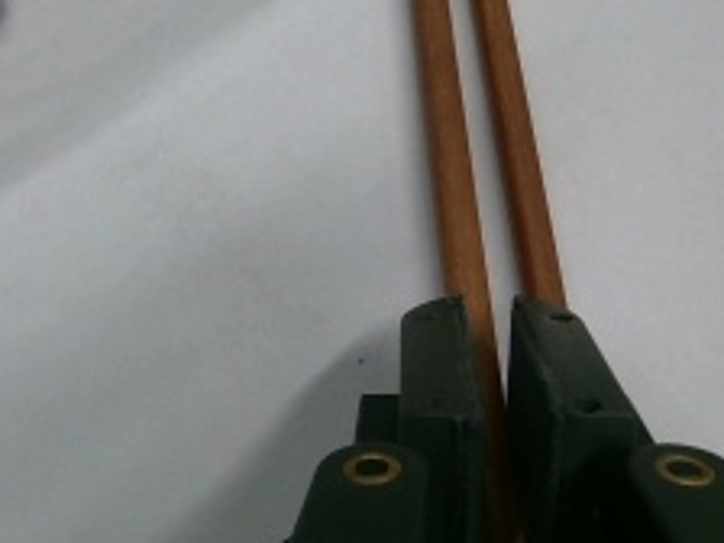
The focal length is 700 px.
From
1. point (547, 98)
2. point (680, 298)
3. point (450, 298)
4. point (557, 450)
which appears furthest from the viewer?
point (547, 98)

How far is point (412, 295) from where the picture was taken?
0.121 metres

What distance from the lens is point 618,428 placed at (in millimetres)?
71

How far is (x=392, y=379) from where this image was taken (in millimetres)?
115

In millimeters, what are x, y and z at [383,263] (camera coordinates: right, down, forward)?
(4, -1, 124)

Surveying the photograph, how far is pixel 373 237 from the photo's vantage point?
0.127m

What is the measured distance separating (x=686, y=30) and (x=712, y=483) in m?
0.124

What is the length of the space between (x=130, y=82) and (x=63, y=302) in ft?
0.154

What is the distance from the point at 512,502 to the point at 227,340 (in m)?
0.054

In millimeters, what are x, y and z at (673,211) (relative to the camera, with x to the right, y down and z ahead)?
(60, -12, 131)

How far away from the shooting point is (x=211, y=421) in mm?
110

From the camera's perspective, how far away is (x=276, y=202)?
13.0cm

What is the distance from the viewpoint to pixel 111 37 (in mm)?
146

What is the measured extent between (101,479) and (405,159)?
0.076 m

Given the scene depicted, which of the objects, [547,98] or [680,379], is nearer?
[680,379]

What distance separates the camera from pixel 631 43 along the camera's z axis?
151 mm

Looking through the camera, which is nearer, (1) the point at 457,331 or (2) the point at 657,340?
(1) the point at 457,331

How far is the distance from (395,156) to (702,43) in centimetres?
7.7

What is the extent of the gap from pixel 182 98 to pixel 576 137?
77mm

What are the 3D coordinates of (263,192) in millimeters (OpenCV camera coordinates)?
(-18, -14, 131)

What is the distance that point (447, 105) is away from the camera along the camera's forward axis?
0.452 feet

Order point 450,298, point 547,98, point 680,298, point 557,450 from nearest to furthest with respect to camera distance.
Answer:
point 557,450
point 450,298
point 680,298
point 547,98

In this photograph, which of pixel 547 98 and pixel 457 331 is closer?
pixel 457 331
